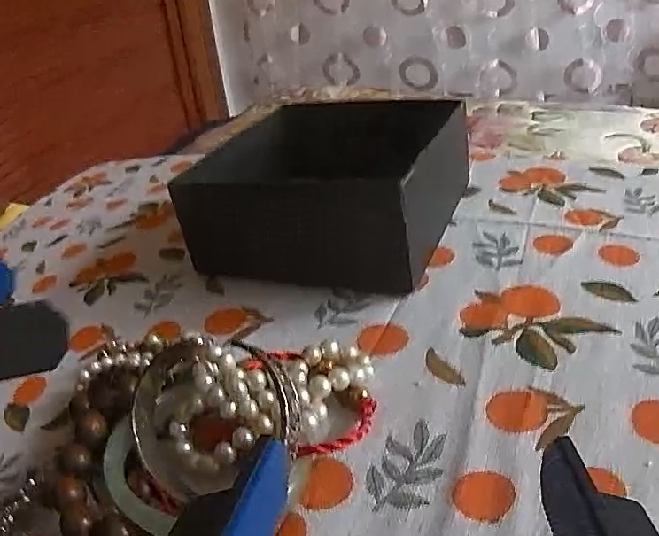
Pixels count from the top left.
From the viewpoint of this photo, point (504, 504) is 0.148 metres away.
Out of point (538, 438) and point (592, 204), closest to the camera is point (538, 438).
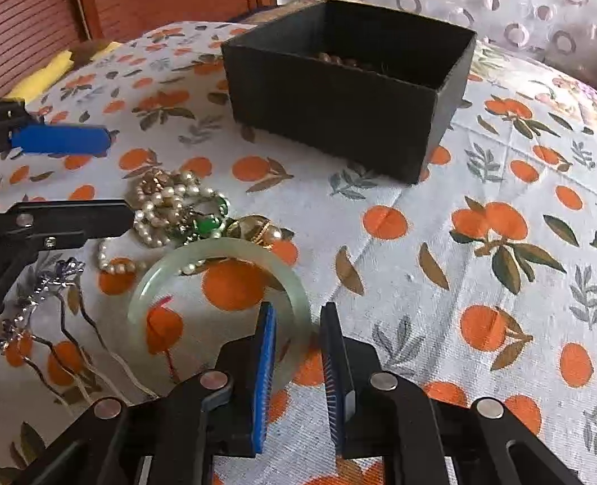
From the viewpoint of this photo, point (195, 323) is 0.133 metres away.
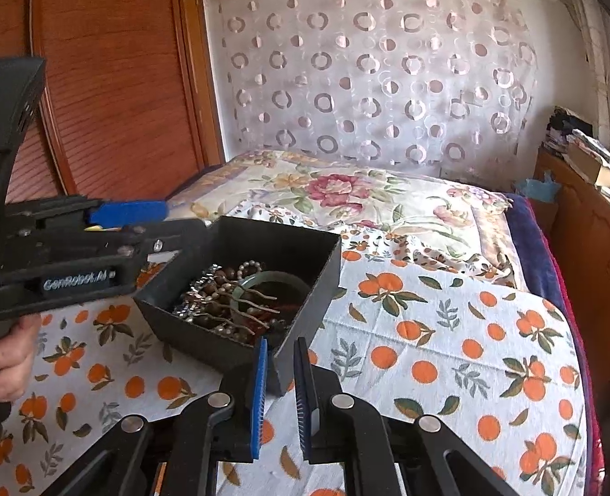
From the viewpoint of this photo, point (520, 247) is 0.780 metres away.
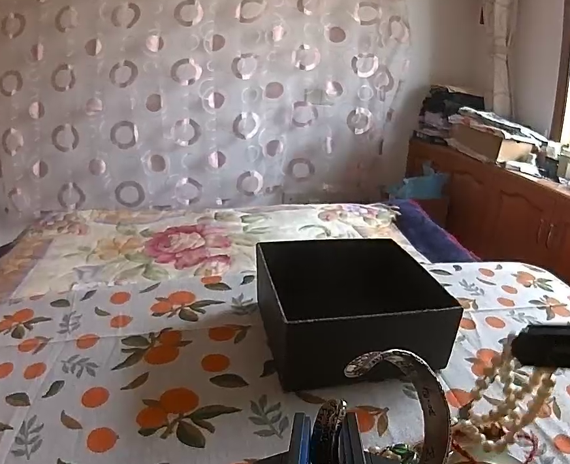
From the viewpoint of this photo, point (322, 350) is 0.241 metres away.
